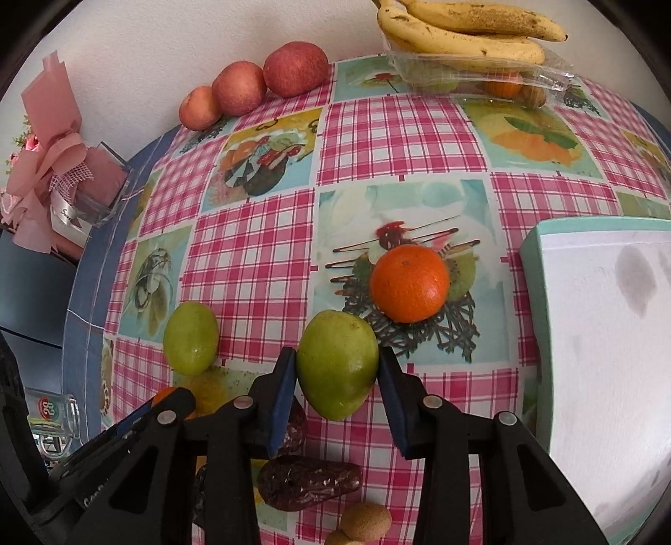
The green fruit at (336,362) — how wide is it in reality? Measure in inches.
approximately 1.3 inches

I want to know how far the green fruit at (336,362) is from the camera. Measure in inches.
approximately 3.9 inches

